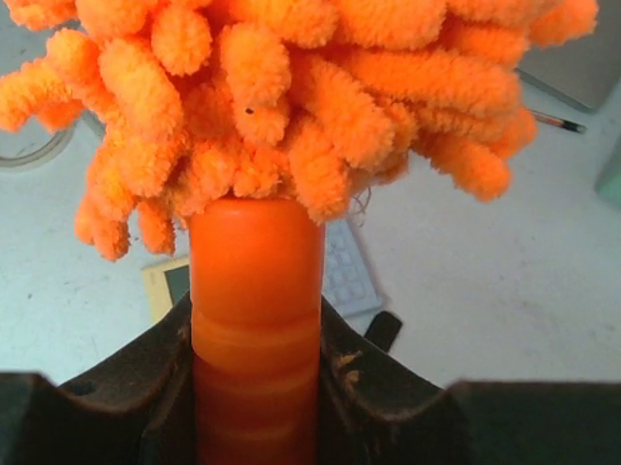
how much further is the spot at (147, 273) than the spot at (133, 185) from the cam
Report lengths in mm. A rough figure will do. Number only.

308

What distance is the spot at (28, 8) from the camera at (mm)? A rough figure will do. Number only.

75

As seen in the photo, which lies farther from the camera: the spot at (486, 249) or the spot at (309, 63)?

spot at (486, 249)

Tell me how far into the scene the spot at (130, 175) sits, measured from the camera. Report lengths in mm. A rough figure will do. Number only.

74

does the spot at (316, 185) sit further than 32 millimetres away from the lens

yes

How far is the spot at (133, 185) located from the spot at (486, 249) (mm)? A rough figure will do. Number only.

390

